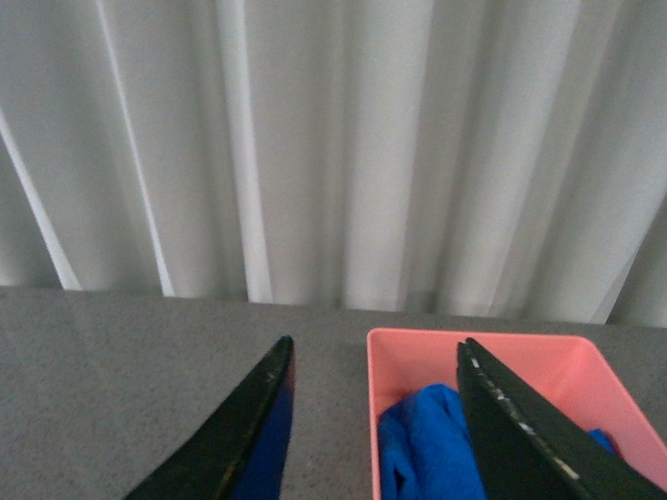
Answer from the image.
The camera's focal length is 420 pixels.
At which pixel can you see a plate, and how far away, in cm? I can't answer that: there isn't a plate in the photo.
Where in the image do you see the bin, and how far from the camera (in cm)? (417, 349), 46.8 centimeters
